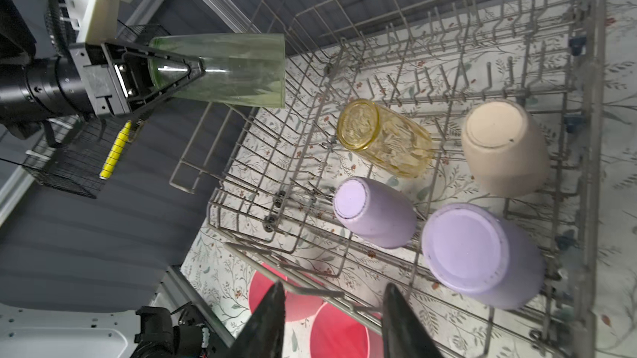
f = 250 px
In the photo, the pink plastic cup at (302, 305) is found to the left of the gripper.
From where the picture was taken, the beige cup at (502, 138) is about 22.2 cm away.
To reach the beige cup at (502, 138), the hand has to go right.
Compared with the fingertips, the lilac cup at (482, 255) sits off to the side by 10.6 cm to the right.
The vertical component of the pink plastic cup at (302, 305)'s offset from the gripper axis, in the wrist image, is 27.2 cm down.
Counting only the direction the gripper points, the pink plastic cup at (302, 305) is ahead of the jaw tips by 17.8 cm.
